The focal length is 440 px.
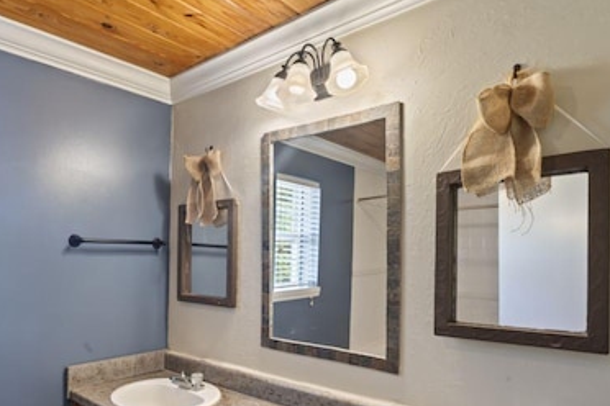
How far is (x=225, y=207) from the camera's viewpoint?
211 cm

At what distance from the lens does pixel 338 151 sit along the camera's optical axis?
5.99 feet

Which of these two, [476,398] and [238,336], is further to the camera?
[238,336]

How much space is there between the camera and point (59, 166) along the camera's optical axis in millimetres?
1913

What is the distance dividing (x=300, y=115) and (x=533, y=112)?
0.86m

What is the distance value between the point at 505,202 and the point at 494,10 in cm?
59

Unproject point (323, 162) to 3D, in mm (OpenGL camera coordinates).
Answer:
(60, 155, -1864)

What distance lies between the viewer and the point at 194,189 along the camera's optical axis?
217 cm

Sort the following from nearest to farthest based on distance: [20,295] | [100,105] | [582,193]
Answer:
[582,193] → [20,295] → [100,105]

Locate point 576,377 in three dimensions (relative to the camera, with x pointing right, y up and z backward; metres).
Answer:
(0.71, -0.47, -1.28)

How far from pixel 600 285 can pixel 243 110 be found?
4.90 feet

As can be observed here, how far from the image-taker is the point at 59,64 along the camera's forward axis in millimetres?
1949

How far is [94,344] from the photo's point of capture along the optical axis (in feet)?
6.47

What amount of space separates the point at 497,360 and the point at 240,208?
119 centimetres

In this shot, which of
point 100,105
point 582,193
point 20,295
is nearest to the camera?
point 582,193

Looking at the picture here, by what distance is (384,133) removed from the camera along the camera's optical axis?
168 cm

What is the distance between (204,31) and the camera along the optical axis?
1951mm

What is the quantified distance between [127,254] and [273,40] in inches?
48.9

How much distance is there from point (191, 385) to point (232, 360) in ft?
0.73

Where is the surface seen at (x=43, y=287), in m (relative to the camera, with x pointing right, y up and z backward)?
(-1.18, -0.38, -1.80)

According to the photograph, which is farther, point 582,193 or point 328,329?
point 328,329

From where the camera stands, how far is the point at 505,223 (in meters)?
1.42

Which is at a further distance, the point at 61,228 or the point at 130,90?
the point at 130,90
